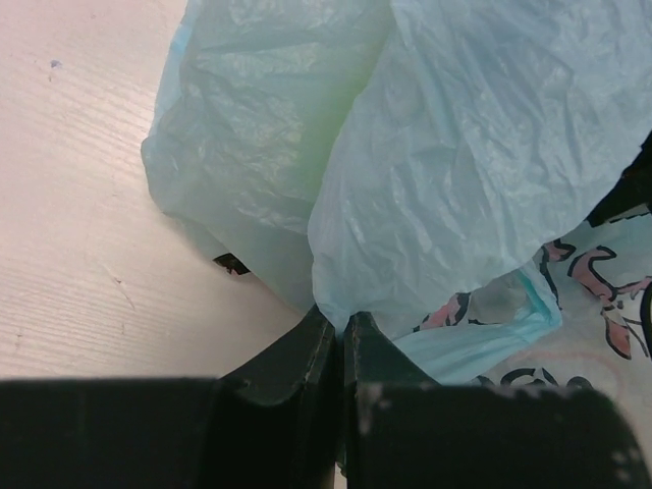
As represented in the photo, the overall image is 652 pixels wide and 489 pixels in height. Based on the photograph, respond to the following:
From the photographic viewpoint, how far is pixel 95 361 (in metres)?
0.198

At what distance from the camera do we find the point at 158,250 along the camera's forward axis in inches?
8.03

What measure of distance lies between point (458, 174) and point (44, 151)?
0.170 metres

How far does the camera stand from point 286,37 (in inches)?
7.30

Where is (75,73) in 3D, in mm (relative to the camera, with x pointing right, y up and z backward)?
(-106, 72, -195)

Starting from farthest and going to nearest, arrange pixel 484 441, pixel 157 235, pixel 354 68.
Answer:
pixel 157 235
pixel 354 68
pixel 484 441

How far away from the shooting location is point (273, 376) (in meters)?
0.078

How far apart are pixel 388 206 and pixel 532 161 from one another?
1.74 inches

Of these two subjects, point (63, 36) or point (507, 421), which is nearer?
point (507, 421)

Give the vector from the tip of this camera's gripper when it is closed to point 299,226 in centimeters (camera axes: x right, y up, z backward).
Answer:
(-1.7, 2.6, -4.0)

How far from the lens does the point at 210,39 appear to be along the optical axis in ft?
0.633

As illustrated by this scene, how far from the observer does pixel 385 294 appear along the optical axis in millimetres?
130

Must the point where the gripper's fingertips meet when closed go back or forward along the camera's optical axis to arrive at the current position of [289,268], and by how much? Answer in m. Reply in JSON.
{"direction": "forward", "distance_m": 0.052}

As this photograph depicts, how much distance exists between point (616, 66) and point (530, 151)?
0.111ft

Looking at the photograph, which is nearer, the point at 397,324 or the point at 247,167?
the point at 397,324

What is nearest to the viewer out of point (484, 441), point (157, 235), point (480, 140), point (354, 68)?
point (484, 441)

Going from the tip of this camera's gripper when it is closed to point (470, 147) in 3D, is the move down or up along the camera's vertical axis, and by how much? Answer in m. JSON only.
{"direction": "up", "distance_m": 0.047}

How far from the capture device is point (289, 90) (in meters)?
0.184

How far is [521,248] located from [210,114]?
0.136 m

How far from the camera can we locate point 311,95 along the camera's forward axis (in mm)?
184

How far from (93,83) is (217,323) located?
0.118 metres

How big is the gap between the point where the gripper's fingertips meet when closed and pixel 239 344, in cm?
8.5

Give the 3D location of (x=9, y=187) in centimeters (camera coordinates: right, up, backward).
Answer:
(-12.9, 2.3, -18.9)

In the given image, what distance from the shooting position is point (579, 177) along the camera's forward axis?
124 mm

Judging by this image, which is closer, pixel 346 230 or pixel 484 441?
pixel 484 441

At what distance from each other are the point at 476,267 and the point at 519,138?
40 millimetres

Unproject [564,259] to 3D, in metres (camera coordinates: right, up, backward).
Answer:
(0.147, -0.009, -0.260)
